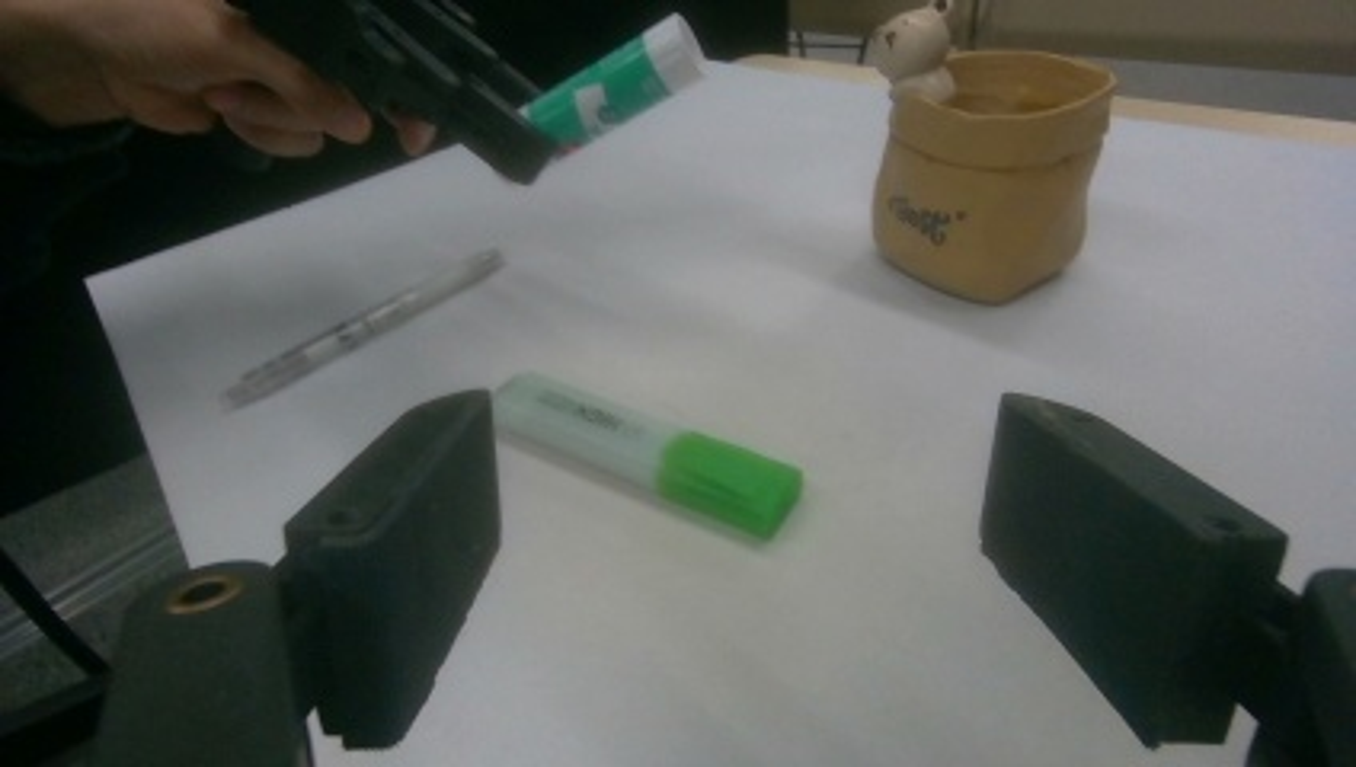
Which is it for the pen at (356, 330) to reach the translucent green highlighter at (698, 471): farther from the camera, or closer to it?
closer
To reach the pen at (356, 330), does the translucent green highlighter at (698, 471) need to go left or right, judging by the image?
left
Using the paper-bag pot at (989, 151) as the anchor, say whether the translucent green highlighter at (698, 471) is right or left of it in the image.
left
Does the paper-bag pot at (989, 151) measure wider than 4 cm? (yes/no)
yes
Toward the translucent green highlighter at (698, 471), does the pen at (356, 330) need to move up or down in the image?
down
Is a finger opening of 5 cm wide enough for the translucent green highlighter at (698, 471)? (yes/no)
yes
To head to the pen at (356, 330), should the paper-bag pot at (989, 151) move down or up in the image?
down
